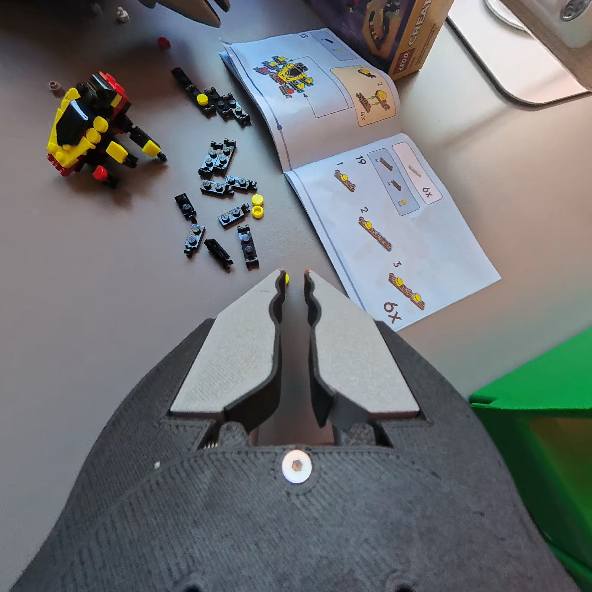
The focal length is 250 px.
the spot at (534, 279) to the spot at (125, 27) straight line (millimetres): 375
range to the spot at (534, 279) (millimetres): 173
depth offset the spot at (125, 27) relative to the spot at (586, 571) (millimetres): 113
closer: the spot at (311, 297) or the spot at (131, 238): spot at (311, 297)
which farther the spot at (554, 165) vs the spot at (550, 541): spot at (554, 165)
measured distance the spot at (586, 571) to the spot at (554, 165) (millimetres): 257
